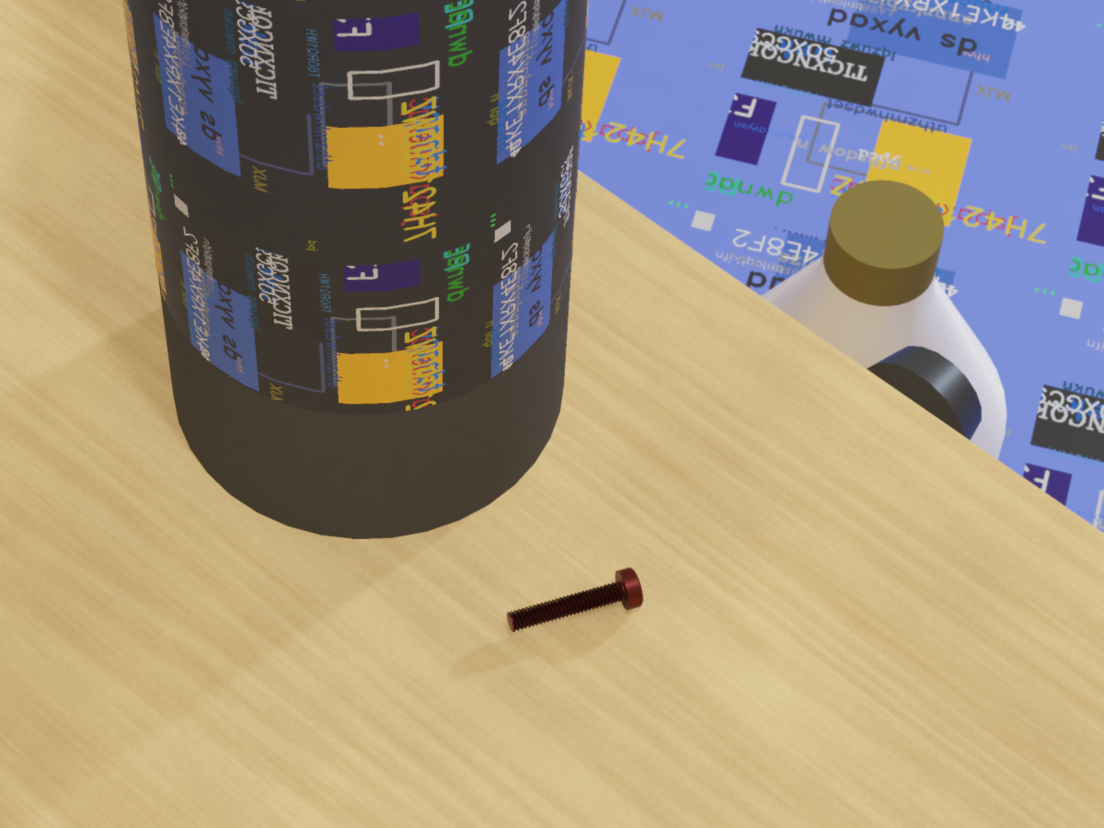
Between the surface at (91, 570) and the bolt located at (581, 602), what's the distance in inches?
The bolt located at (581, 602) lies at a distance from the surface at (91, 570) of about 3.6 inches.

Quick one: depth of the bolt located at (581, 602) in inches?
The bolt located at (581, 602) lies at roughly 20.5 inches from the camera.

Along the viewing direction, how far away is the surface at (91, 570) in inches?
In camera coordinates, the surface at (91, 570) has a depth of 20.8 inches.

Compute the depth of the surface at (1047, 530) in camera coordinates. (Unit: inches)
Measured from the camera, the surface at (1047, 530) is 21.2 inches away.

